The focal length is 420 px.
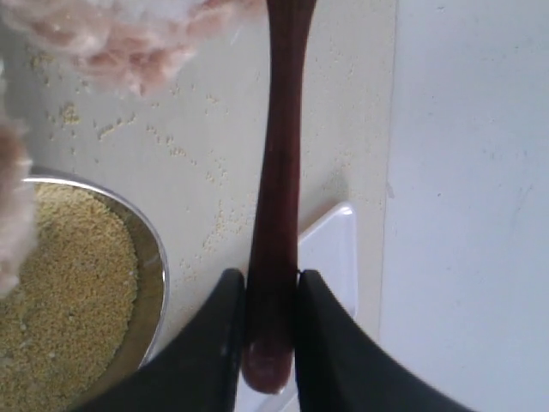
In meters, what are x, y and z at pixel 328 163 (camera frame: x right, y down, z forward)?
(0.057, -0.025, 0.426)

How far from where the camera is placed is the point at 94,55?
0.464 ft

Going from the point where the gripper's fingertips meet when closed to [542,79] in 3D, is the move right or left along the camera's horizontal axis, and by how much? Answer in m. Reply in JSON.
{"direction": "right", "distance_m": 0.242}

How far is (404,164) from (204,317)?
18.38 inches

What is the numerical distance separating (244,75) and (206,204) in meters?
0.10

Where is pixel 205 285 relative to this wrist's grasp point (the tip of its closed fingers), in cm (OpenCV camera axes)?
(-5.2, 4.4, 21.1)

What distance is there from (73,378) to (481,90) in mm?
419

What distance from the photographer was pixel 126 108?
9.65 inches

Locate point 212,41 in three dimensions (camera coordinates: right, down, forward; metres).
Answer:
(-0.040, -0.097, 0.281)

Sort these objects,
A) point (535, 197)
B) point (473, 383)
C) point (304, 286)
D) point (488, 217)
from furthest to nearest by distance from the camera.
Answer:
point (473, 383), point (488, 217), point (535, 197), point (304, 286)

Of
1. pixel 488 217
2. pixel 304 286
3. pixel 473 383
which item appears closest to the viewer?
pixel 304 286

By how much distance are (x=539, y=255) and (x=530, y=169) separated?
9.4cm

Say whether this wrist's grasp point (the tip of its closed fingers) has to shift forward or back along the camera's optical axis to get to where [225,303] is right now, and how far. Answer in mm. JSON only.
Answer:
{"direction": "back", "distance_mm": 26}

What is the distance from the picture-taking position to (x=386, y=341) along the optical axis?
65.6 centimetres

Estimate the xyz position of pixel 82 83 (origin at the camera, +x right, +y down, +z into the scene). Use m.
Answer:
(-0.099, -0.055, 0.223)

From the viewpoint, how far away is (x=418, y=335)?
0.60 m

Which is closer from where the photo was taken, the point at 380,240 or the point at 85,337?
the point at 85,337

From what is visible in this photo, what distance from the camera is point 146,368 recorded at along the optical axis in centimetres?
7.1

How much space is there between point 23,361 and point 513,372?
0.53 m

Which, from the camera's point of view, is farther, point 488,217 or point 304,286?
point 488,217

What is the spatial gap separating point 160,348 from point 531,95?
387 mm

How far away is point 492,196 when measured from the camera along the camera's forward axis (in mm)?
454

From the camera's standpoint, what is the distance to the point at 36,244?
0.19 meters

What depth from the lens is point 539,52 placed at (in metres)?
0.38

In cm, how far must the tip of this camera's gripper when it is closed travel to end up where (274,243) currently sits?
2.0

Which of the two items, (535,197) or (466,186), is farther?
(466,186)

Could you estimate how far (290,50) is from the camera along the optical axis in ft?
0.38
